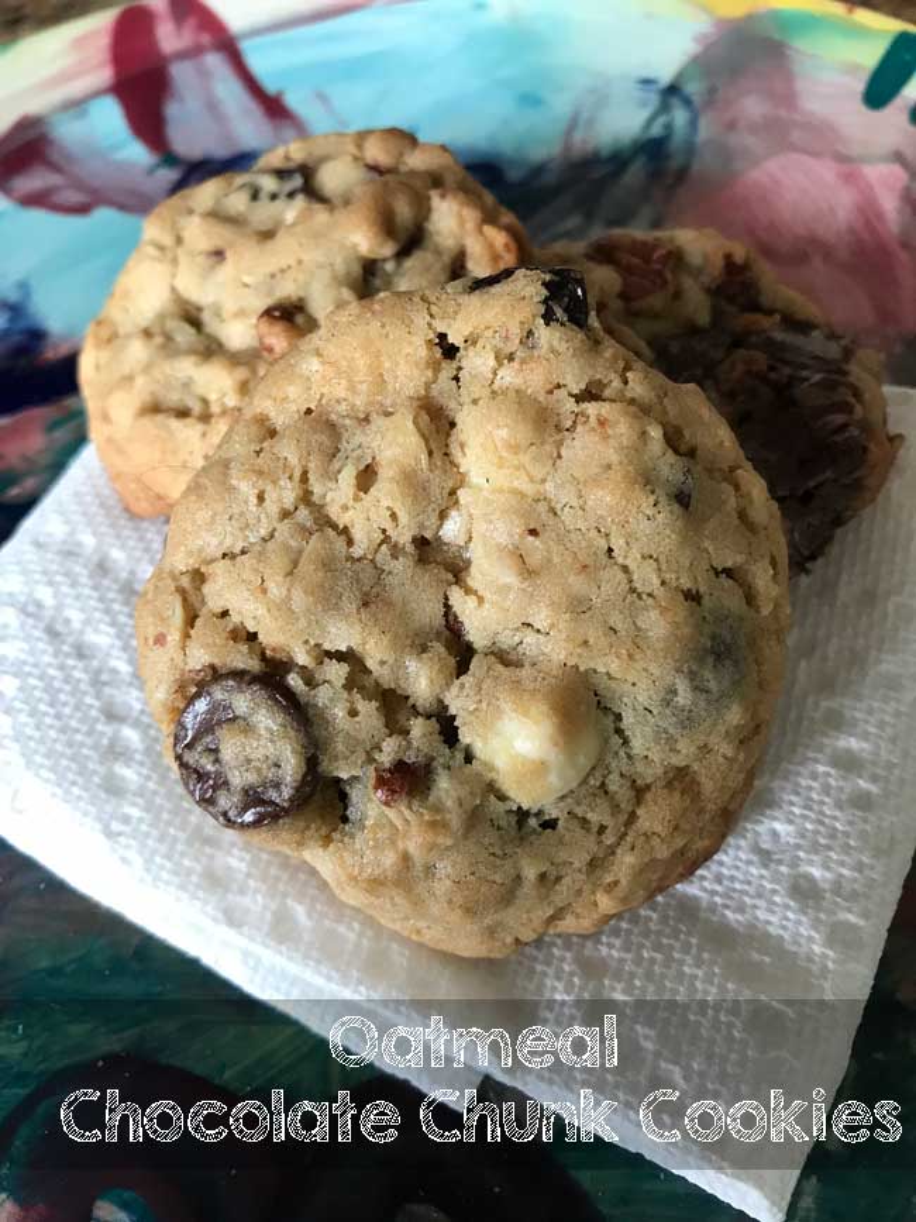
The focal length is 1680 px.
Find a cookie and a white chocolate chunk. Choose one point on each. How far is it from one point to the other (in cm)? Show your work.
Cookie: pixel (469, 619), depth ≈ 18.2 cm
White chocolate chunk: pixel (537, 737), depth ≈ 17.5 cm
Gap in the image plane ≈ 1.4 cm
Depth gap = 18.2 - 17.5 = 0.7 cm
Distance = sqrt(gap in the image plane^2 + depth gap^2) = sqrt(1.4^2 + 0.7^2) = 1.6 cm
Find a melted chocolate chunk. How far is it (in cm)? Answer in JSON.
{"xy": [785, 419], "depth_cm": 21.3}
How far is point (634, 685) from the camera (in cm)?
17.9
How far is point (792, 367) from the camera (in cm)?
21.7
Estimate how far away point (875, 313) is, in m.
0.265
